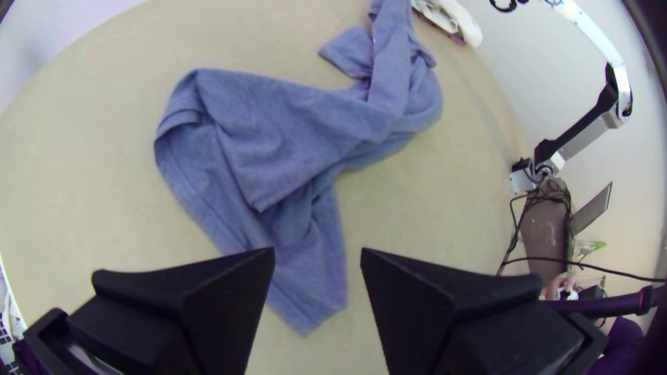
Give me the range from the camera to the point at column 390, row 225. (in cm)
Approximately 28.5 cm

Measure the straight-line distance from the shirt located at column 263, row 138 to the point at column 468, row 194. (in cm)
Approximately 34.5 cm

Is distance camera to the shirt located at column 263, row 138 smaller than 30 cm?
Yes

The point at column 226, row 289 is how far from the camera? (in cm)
Approximately 6.1 cm

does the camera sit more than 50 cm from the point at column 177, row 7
No

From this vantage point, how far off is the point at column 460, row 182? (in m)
Approximately 0.353 m

